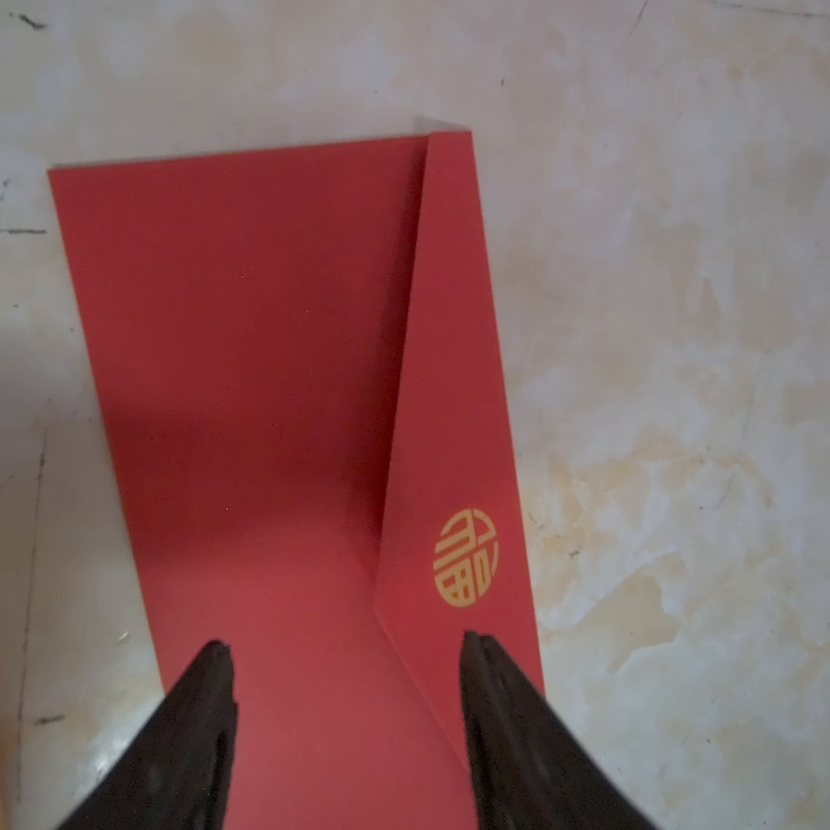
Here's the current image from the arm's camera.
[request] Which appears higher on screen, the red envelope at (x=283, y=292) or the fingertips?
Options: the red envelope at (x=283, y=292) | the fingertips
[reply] the red envelope at (x=283, y=292)
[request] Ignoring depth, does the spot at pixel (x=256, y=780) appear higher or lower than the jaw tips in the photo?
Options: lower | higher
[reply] lower
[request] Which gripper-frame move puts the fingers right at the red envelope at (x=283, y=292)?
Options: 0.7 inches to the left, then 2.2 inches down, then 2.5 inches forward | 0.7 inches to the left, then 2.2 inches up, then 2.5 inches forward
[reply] 0.7 inches to the left, then 2.2 inches up, then 2.5 inches forward
